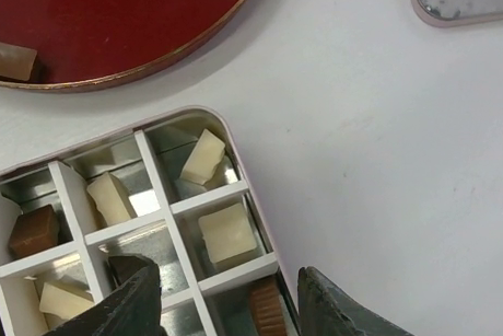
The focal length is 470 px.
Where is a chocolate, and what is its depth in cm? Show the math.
Pixel: (33, 236)
Edges: (9, 241), (58, 223)
Apparent size = sqrt((58 - 9)^2 + (241 - 223)^2) = 52 px
Real size: about 2.6 cm
Depth = focal length * real size / apparent size = 470 * 2.6 / 52 = 23.5 cm
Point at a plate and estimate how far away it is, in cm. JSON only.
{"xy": [114, 15], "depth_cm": 30.9}
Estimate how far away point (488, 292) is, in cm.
28.1
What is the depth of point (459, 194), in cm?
29.2
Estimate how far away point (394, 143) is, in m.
0.298
